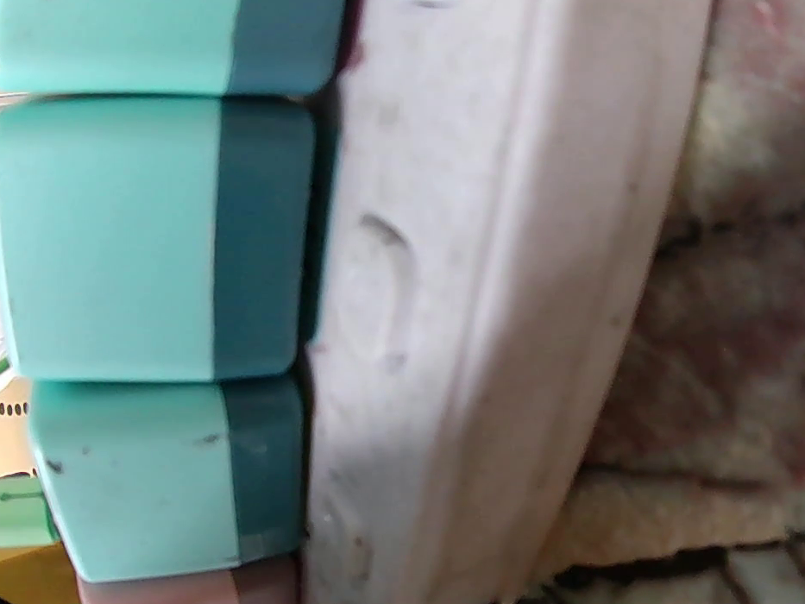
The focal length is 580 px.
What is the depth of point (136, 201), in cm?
6.5
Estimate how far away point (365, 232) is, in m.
0.070
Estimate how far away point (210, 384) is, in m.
0.086
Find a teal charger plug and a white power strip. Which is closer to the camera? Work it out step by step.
Teal charger plug: pixel (161, 481), depth ≈ 8.1 cm
White power strip: pixel (518, 88), depth ≈ 4.9 cm
Comparison: 4.9 < 8.1
Closer to the camera: white power strip
